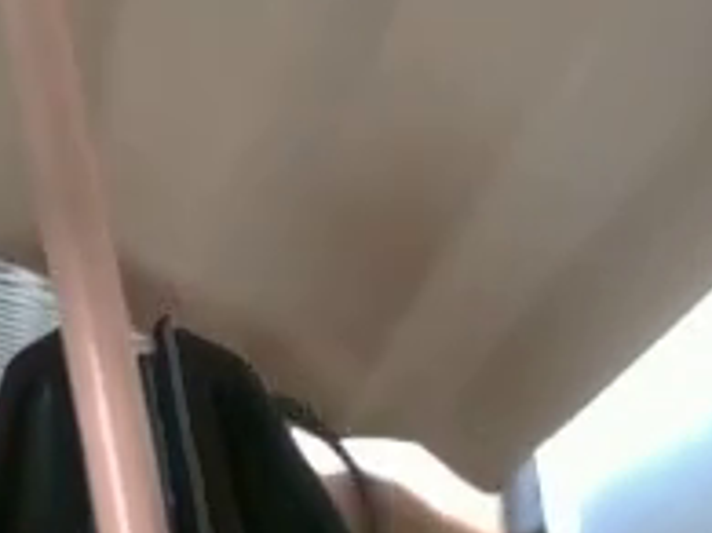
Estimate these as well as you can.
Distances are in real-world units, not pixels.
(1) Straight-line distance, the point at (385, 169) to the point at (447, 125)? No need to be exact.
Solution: The point at (385, 169) and the point at (447, 125) are 7 cm apart.
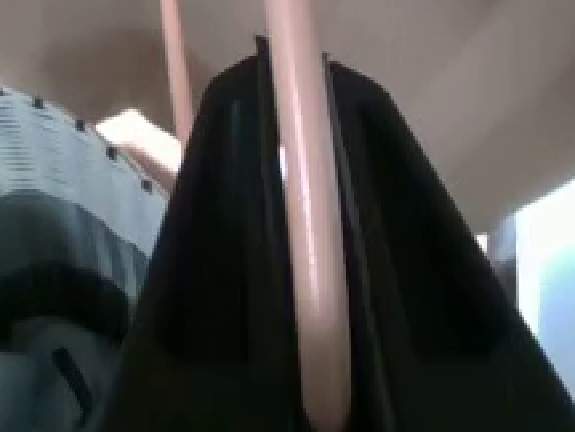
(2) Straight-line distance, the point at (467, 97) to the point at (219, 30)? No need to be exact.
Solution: The point at (467, 97) and the point at (219, 30) are 28 cm apart.
